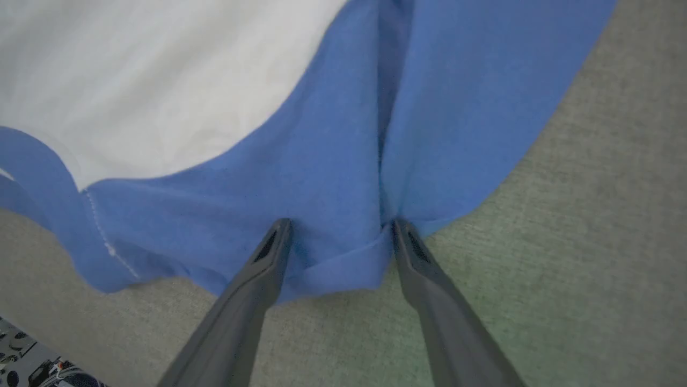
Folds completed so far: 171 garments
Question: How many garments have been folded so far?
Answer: So far, 171 garments have been folded.

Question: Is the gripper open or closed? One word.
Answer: Open

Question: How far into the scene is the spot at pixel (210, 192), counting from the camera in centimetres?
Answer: 10.7

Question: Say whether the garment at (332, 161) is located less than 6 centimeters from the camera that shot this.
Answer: Nope

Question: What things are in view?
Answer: A blue and white piece of fabric, a greyish surface, two dark gripper fingers and a patterned black and white item in the corner.

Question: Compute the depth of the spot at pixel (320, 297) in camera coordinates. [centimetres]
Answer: 10.4

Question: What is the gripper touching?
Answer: The gripper's fingers are at the edge of the blue part of the fabric.

